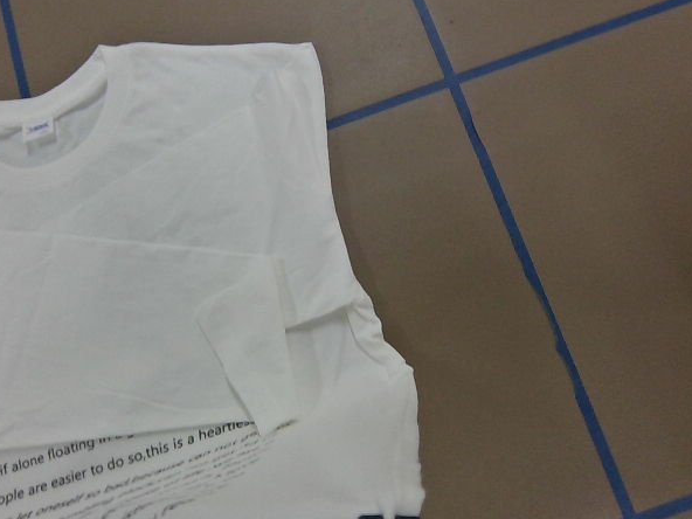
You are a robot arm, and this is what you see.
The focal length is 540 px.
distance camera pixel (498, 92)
498 mm

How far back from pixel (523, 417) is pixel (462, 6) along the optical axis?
76 mm

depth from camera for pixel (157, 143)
511 mm

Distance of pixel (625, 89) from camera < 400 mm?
nope

